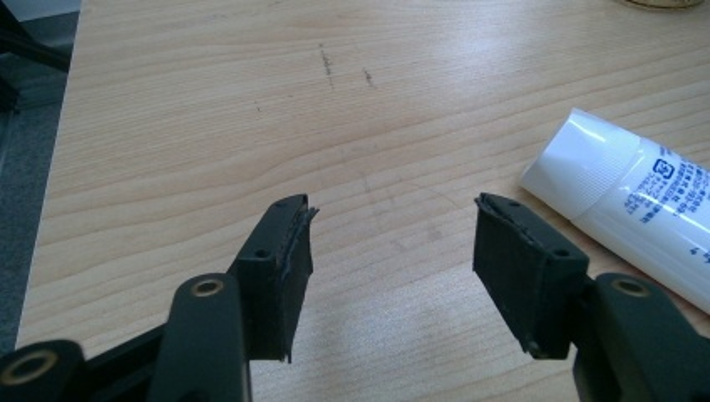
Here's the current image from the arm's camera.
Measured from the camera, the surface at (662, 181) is 12 cm away.
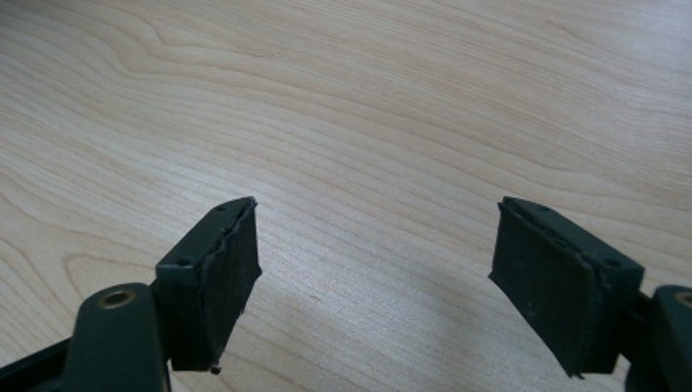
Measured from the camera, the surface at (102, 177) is 16 cm away.
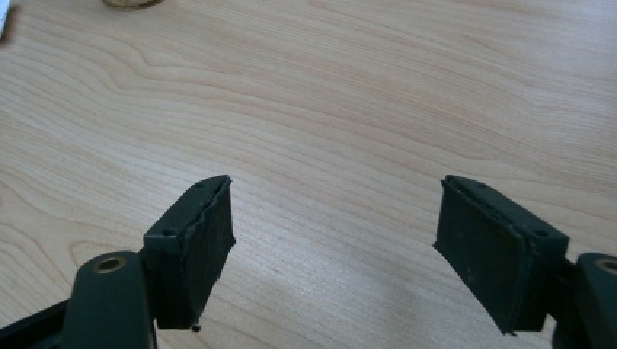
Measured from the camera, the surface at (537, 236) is 6 cm away.
